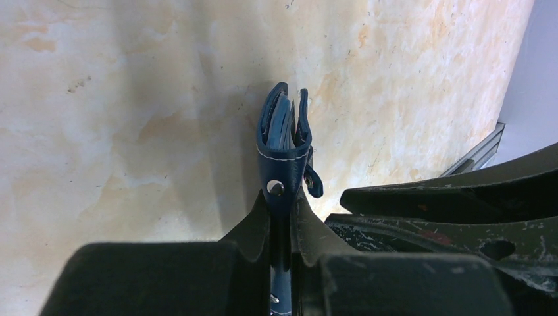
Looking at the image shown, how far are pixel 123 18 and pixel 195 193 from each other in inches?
3.32

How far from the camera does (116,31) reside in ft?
0.34

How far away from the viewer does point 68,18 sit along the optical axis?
0.310 ft

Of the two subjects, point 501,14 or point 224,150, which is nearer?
point 224,150

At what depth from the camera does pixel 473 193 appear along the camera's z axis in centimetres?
12.0

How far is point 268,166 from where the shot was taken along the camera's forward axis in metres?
0.10

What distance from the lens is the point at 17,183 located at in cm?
9.9

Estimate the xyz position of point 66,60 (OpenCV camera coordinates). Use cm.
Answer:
(-7.5, -3.4, 9.7)

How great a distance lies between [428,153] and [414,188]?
26.4 centimetres

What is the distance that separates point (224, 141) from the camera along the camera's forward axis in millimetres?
152

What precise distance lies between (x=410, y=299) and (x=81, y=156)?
0.12 meters

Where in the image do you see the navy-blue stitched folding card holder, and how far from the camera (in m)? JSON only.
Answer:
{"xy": [283, 161], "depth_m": 0.099}

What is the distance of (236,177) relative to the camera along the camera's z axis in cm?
16.5

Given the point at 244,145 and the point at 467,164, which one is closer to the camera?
the point at 244,145

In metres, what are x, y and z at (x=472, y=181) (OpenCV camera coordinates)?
(0.083, 0.010, 0.124)

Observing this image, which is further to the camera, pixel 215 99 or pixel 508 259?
pixel 215 99

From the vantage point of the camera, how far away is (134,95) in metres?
0.12

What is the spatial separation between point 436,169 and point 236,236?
40.6cm
